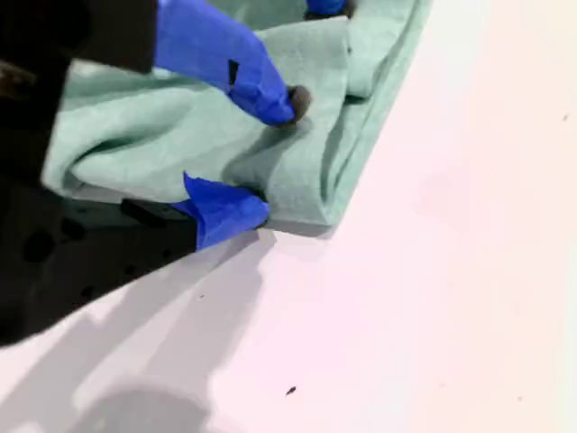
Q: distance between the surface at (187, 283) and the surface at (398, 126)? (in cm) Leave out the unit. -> 16.5
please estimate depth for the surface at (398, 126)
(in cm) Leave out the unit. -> 21.8
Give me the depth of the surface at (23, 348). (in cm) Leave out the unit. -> 23.4
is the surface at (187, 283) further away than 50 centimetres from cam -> no
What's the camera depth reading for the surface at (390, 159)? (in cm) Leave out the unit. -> 21.3
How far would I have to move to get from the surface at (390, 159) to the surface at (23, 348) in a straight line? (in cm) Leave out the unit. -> 26.8
